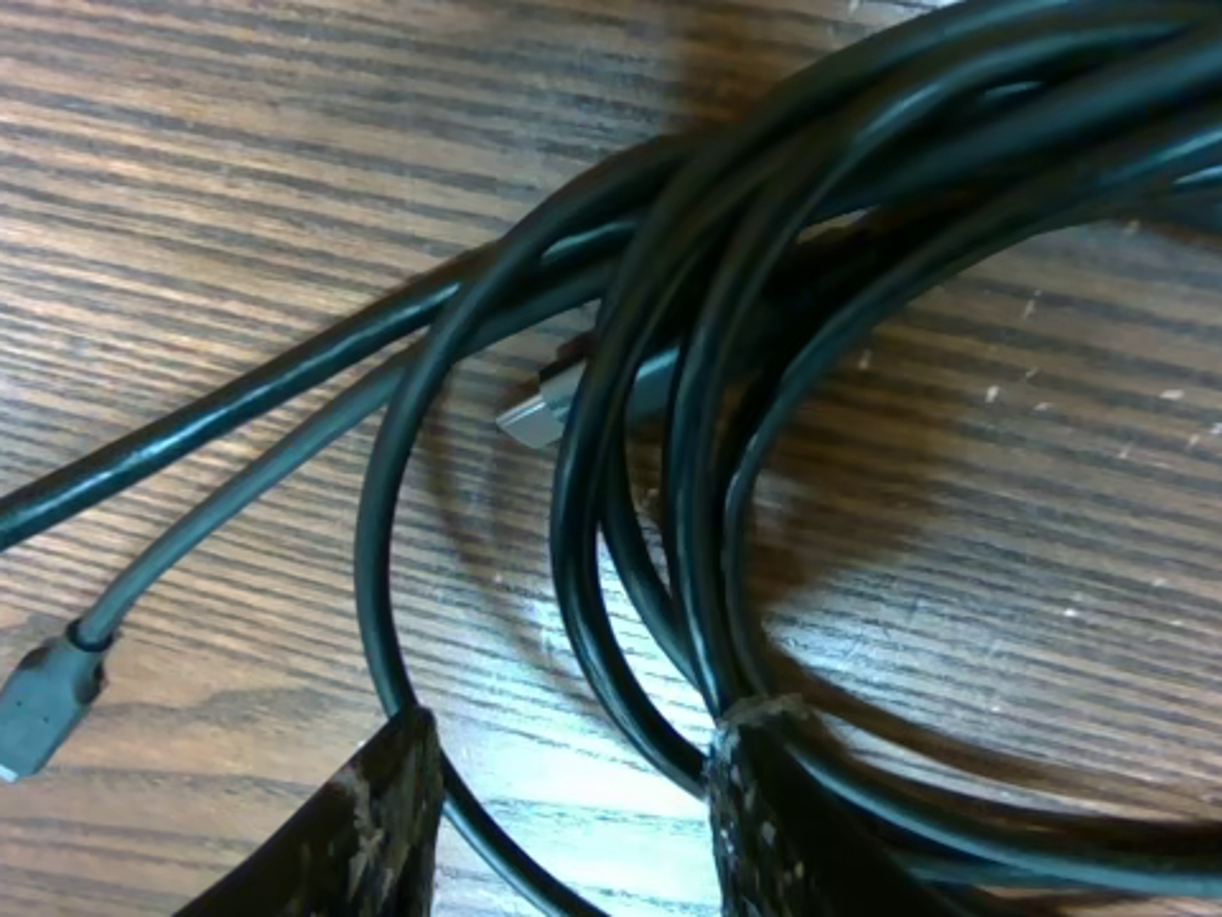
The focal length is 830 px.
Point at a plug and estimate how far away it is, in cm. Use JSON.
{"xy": [54, 686], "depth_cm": 13.5}
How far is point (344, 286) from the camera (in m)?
0.100
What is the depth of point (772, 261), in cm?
7.7
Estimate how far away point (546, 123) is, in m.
0.088
